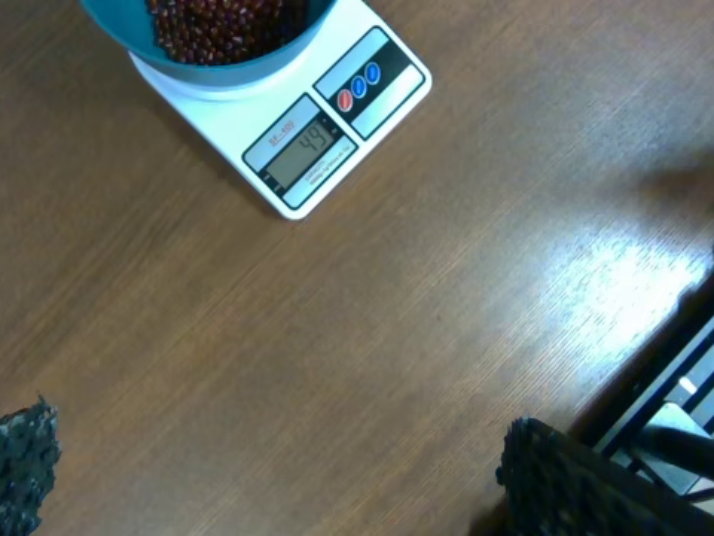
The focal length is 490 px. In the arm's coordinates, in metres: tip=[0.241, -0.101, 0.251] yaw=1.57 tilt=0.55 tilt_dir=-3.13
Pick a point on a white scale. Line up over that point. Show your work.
White scale: pixel (295, 127)
Going straight down, the gripper lands at: (290, 349)
Error right in the image ≈ 0.003 m
Error up in the image ≈ 0.159 m
Image right, in the arm's axes = (cos(yaw), sin(yaw)) = (cos(1.57), sin(1.57)) = (0.001, 1.000)
Image up, in the arm's axes = (-sin(yaw), cos(yaw)) = (-1.000, 0.001)
Move = error right * image right + error up * image up = 0.003 * (0.001, 1.000) + 0.159 * (-1.000, 0.001) = (-0.159, 0.003) m
Target = tip + move = (0.241, -0.101) + (-0.159, 0.003) = (0.082, -0.098) m
Distance to move = sqrt((-0.159)^2 + 0.003^2) = 0.159 m
Lined up to begin with (within 0.02 m)? 0.159 >= 0.02, so no
